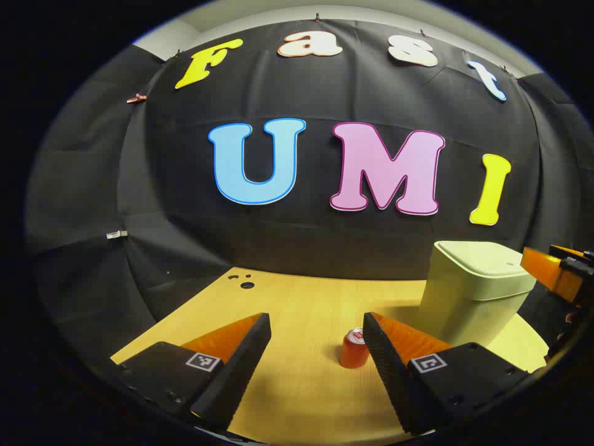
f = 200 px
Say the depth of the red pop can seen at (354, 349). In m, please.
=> 0.282 m
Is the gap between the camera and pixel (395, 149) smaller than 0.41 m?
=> no
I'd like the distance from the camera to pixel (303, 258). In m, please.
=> 0.693 m
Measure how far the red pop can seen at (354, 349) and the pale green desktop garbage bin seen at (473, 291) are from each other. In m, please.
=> 0.234 m
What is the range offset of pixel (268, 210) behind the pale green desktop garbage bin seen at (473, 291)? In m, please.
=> 0.482 m
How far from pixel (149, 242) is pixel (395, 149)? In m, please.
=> 0.983 m
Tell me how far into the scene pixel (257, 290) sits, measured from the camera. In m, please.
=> 0.650 m
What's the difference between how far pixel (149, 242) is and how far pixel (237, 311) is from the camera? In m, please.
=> 0.125 m
